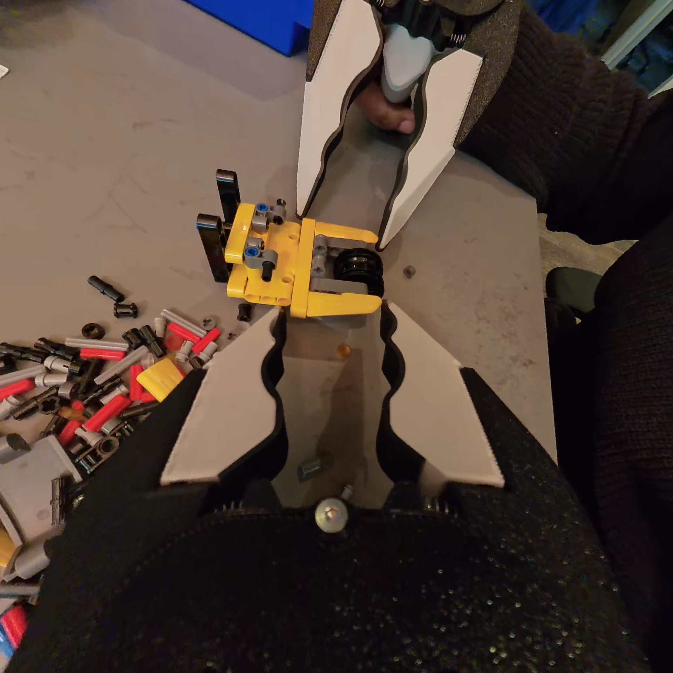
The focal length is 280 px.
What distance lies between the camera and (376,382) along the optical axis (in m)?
0.170

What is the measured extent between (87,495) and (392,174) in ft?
0.865

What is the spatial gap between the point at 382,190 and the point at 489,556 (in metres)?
0.236

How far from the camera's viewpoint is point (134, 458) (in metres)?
0.065

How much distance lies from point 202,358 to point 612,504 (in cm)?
28.4

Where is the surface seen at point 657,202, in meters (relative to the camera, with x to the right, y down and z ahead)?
(0.296, -0.124, 0.260)

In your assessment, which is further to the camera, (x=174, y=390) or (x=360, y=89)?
(x=360, y=89)

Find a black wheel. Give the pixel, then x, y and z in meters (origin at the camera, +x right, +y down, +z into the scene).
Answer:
(358, 267), at (0.013, -0.039, 0.160)

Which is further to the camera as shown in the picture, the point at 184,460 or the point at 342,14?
the point at 342,14

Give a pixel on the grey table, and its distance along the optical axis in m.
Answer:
(109, 127), 0.167 m

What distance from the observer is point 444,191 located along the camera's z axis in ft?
0.820

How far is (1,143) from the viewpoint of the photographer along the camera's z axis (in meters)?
0.145

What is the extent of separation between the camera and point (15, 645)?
90mm

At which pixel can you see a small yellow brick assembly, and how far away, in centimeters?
[291,262], 15.6 centimeters

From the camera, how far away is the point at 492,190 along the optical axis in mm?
274

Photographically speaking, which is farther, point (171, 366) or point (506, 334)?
point (506, 334)

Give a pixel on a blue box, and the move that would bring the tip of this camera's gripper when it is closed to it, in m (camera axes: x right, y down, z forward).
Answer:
(262, 18), offset (-0.058, -0.233, 0.067)

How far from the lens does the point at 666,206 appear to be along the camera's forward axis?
25.8 centimetres

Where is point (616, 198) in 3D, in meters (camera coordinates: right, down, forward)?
(0.278, -0.137, 0.281)

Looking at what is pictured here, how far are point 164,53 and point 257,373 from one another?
10.07 inches

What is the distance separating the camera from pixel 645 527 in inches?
7.21
